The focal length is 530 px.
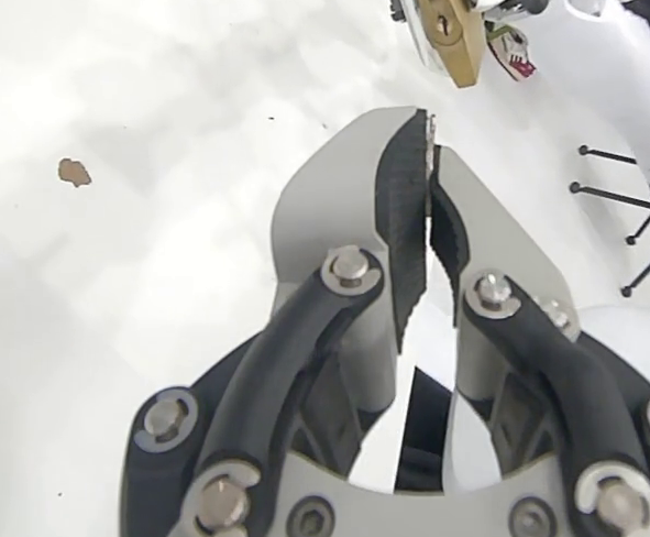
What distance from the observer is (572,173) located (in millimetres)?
2586

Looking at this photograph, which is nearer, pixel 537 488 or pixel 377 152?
pixel 537 488

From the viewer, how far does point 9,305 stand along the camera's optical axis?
0.22 meters

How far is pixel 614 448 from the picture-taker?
0.07 meters

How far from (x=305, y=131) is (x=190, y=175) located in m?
0.10

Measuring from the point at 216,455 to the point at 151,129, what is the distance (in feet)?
0.78

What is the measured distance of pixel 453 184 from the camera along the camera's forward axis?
0.367ft

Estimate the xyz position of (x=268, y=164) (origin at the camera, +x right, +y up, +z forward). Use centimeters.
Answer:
(-3.5, 6.3, 32.8)

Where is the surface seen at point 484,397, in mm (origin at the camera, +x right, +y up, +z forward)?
(28, -23, 95)

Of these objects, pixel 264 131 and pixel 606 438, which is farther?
pixel 264 131

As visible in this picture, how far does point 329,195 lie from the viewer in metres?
0.10

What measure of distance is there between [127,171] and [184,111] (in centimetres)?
5.0

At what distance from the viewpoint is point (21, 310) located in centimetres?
22.6

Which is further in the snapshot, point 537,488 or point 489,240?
point 489,240

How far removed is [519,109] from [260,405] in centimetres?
250.2

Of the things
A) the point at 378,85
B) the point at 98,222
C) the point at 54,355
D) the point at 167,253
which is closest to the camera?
the point at 54,355

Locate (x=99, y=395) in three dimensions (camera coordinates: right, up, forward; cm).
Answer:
(-8.7, -4.8, 23.9)

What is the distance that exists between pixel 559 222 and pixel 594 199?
2.019ft

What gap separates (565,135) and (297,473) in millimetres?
3035

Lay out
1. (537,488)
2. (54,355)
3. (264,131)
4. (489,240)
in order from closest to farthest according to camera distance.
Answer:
(537,488), (489,240), (54,355), (264,131)

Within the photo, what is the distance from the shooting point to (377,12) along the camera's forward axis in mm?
456

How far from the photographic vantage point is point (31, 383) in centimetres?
22.3

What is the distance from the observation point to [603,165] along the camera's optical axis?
301.7 cm
